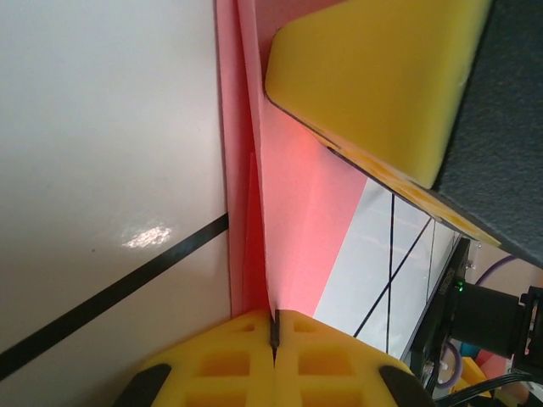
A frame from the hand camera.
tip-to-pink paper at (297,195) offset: right 6 mm, then up 32 mm, then forward 19 mm
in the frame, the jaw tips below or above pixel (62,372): above
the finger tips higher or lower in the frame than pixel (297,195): lower
